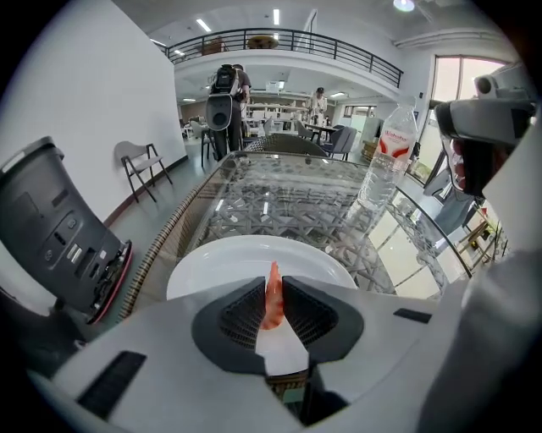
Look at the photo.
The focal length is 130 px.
What's the depth of the point at (x=282, y=150) in this frame in m? Digits only. 0.79
How much distance separates the camera from the point at (x=160, y=199) in m? Digits only. 1.26
What's the distance between the point at (x=160, y=199) and the point at (x=258, y=194) in m? Digits only. 1.64
I'm trying to figure out if the point at (x=306, y=187) or the point at (x=173, y=195) is closer to the camera. Which? point at (x=306, y=187)
The point at (x=282, y=150) is how far from the point at (x=306, y=187) in m? Digits only. 0.60
is the point at (x=258, y=194) further away than 0.2 m from cam
Answer yes or no. yes
What is the depth value of the point at (x=167, y=183) in m? Digits only. 1.55
How far do you reckon the point at (x=167, y=183) is from the point at (x=371, y=121) in m? Digits only. 6.67
